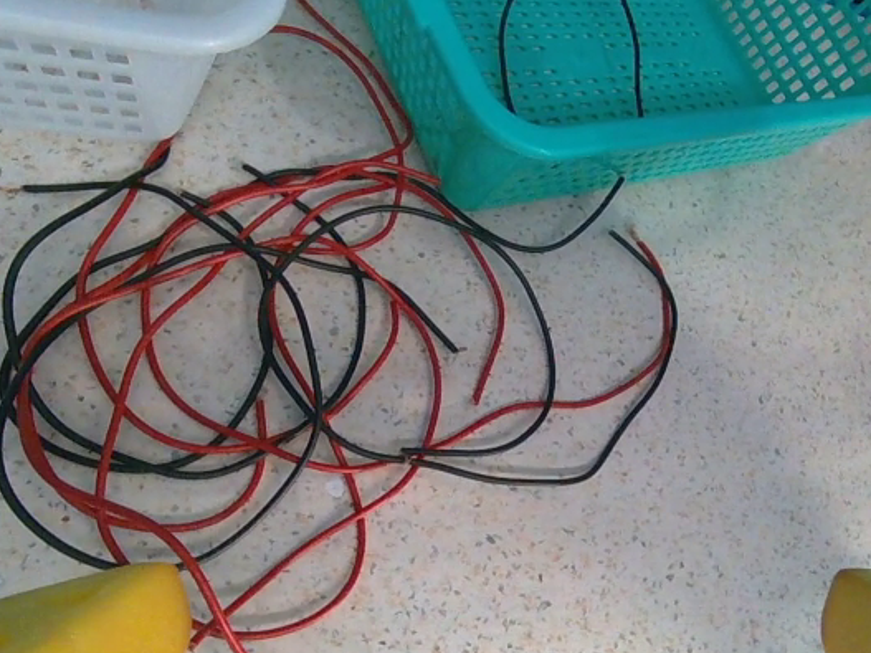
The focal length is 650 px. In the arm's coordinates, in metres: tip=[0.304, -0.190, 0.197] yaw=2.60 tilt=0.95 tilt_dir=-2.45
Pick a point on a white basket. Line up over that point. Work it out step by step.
White basket: pixel (99, 70)
Going straight down, the gripper lands at: (309, 622)
Error right in the image ≈ -0.103 m
Error up in the image ≈ 0.175 m
Image right, in the arm's axes = (cos(yaw), sin(yaw)) = (cos(2.60), sin(2.60)) = (-0.857, 0.516)
Image up, in the arm's axes = (-sin(yaw), cos(yaw)) = (-0.516, -0.857)
Move = error right × image right + error up × image up = -0.103 × (-0.857, 0.516) + 0.175 × (-0.516, -0.857) = (-0.002, -0.203) m
New position = tip + move = (0.304, -0.190) + (-0.002, -0.203) = (0.302, -0.393) m
Distance to move = √((-0.002)² + (-0.203)²) = 0.203 m
Lined up before moving (within 0.02 m)? 0.203 ≥ 0.02, so no
